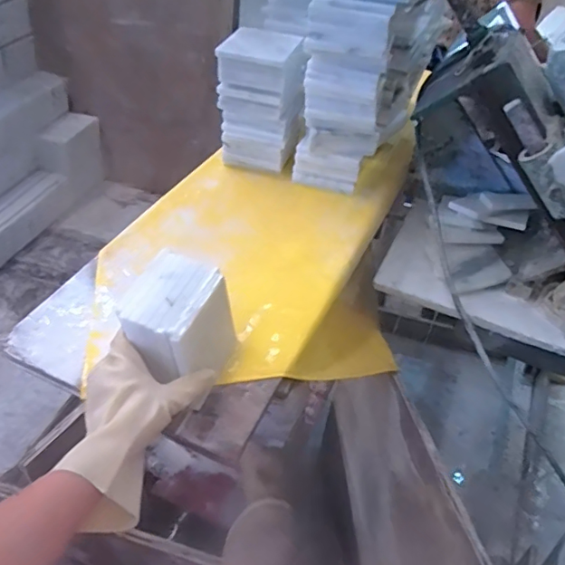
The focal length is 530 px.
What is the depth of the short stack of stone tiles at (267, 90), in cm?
83.9
